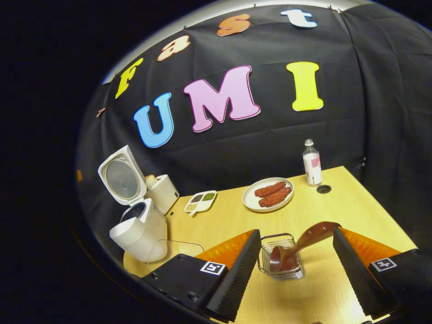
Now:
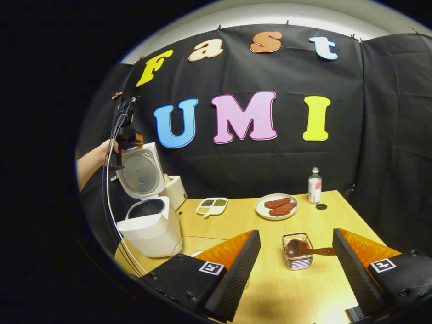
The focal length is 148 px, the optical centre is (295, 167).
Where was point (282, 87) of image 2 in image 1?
[258, 59]
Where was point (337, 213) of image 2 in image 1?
[344, 196]
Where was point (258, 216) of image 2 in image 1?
[246, 209]
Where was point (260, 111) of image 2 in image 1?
[236, 88]
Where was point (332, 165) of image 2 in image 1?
[334, 136]
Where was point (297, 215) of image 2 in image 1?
[293, 203]
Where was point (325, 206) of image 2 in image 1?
[329, 188]
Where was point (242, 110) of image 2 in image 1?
[217, 91]
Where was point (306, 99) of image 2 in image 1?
[288, 66]
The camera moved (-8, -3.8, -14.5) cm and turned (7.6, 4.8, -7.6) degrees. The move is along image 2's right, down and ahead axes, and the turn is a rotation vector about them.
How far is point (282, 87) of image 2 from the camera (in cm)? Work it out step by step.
Match in image 1: (258, 59)
Lens distortion: too large to triangulate
Depth by eye ≈ 72.6 cm
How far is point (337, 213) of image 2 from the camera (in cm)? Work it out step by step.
Match in image 1: (344, 196)
Lens distortion: too large to triangulate
Depth by eye ≈ 59.9 cm
